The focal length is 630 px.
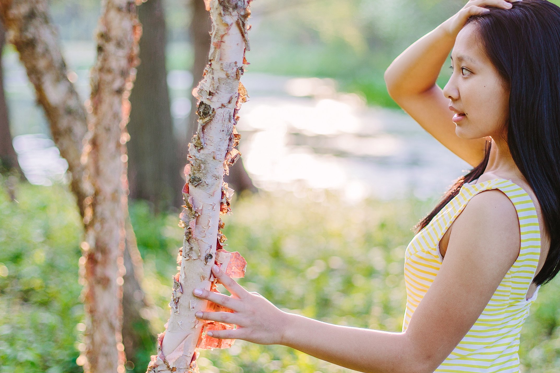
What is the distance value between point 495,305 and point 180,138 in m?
8.57

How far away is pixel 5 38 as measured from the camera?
8.12 meters

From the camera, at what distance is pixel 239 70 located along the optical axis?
1494mm

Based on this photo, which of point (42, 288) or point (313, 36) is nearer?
point (42, 288)

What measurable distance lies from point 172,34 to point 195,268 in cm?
2656

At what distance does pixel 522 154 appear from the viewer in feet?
4.75

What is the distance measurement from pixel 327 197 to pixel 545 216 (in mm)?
8592

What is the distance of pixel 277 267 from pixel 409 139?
39.8ft

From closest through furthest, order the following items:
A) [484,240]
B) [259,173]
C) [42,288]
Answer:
1. [484,240]
2. [42,288]
3. [259,173]

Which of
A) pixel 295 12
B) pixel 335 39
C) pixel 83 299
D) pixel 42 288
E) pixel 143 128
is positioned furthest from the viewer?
pixel 335 39

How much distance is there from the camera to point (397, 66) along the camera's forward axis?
6.49 ft

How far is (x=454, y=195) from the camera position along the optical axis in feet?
5.56

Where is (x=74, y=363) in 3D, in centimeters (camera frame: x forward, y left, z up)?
(386, 123, -106)

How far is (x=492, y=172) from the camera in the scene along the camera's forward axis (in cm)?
155

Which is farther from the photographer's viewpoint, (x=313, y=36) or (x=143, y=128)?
(x=313, y=36)

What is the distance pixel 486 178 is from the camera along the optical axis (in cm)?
147

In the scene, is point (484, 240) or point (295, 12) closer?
point (484, 240)

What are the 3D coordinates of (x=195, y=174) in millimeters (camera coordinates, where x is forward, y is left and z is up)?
(1508, 196, 28)

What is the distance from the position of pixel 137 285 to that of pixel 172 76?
32767 mm

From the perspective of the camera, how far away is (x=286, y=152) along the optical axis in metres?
15.9

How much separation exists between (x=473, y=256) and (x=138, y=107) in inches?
279

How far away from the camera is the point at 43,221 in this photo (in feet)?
19.8

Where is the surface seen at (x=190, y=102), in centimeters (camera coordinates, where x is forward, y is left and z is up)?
(799, 110, 104)
